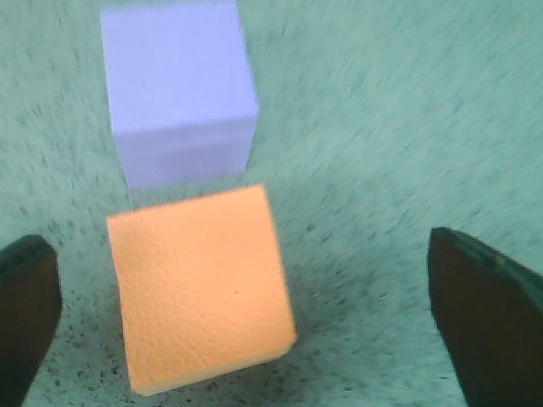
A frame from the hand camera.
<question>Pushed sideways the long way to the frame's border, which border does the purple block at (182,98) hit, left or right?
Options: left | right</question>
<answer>right</answer>
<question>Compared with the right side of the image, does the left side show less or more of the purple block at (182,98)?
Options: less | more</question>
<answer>more</answer>
